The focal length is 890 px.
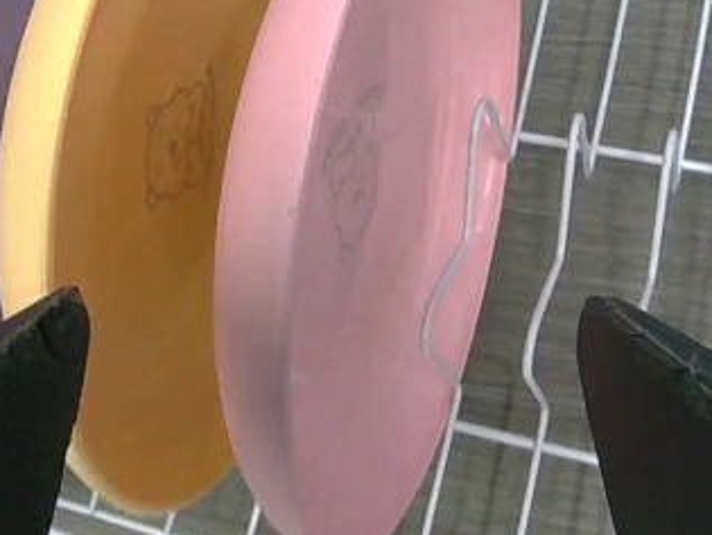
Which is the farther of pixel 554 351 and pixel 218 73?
pixel 554 351

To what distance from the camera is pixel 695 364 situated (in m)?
0.110

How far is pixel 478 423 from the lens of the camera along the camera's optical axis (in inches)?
13.08

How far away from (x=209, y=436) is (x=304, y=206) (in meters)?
0.120

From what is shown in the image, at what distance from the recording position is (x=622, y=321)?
0.130 meters

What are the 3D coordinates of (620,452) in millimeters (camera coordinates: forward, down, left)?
(130, 27, -38)

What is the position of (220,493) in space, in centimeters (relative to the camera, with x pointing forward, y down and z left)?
(33.9, 8.4, 5.1)

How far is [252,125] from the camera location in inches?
6.45

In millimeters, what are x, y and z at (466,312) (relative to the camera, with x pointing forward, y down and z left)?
(315, 16, -39)

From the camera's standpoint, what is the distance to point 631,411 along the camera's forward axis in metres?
0.125

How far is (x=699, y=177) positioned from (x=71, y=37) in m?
0.253

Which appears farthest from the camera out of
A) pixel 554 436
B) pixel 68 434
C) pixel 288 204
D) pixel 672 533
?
pixel 554 436

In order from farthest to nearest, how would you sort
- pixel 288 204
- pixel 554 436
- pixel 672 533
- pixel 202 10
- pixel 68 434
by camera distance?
1. pixel 554 436
2. pixel 202 10
3. pixel 288 204
4. pixel 68 434
5. pixel 672 533

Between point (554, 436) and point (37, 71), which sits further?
point (554, 436)

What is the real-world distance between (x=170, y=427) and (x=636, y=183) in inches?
7.91

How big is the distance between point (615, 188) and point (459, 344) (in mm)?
92

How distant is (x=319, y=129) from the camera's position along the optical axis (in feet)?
0.539

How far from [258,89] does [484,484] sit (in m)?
0.208

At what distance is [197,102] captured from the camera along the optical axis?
0.254m

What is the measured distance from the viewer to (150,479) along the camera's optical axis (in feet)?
0.772

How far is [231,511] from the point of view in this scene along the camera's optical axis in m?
0.338

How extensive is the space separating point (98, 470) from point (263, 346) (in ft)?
0.241

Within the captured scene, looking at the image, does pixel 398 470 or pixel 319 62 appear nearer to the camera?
pixel 319 62
